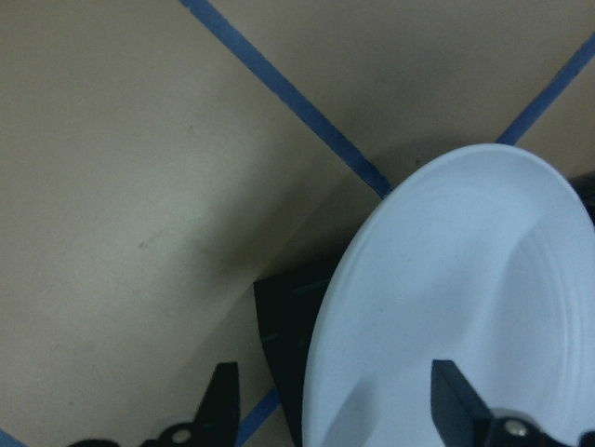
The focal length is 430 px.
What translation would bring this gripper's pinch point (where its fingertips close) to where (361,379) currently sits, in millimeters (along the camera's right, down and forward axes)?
(15, 13, 36)

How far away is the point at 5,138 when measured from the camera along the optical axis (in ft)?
0.67

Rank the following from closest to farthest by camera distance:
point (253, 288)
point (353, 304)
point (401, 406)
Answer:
1. point (353, 304)
2. point (401, 406)
3. point (253, 288)

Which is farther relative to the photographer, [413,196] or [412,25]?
[412,25]

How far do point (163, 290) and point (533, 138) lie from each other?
0.729 ft

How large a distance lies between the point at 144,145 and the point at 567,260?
0.23 meters

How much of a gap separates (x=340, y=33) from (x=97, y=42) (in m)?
0.12

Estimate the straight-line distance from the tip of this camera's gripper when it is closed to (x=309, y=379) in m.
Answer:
0.01

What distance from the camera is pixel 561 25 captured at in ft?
0.78

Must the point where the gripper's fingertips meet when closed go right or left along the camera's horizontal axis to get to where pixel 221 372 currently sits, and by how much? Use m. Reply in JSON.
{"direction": "left", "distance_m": 0.038}

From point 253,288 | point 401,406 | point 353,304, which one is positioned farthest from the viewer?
point 253,288

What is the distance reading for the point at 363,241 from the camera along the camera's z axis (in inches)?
6.79

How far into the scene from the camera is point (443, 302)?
0.735 ft

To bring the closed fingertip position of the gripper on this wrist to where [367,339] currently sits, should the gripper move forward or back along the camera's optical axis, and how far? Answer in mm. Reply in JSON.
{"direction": "forward", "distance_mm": 38}

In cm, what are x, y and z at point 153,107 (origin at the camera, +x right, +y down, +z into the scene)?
(-7.3, -5.7, 21.2)

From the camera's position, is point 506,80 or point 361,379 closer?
point 361,379

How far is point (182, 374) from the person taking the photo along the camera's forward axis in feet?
0.77

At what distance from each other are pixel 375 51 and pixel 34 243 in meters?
0.20

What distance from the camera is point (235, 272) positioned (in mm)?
229

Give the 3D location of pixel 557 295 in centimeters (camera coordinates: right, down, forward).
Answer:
(14.4, 4.1, 24.1)

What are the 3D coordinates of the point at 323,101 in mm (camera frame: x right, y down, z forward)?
(12, -63, 224)

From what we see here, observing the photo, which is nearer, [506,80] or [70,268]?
[70,268]

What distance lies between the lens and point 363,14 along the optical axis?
22.1 centimetres

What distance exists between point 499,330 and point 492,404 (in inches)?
1.71

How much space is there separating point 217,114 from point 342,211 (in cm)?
8.3

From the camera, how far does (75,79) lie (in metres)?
0.20

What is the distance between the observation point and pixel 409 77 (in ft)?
0.75
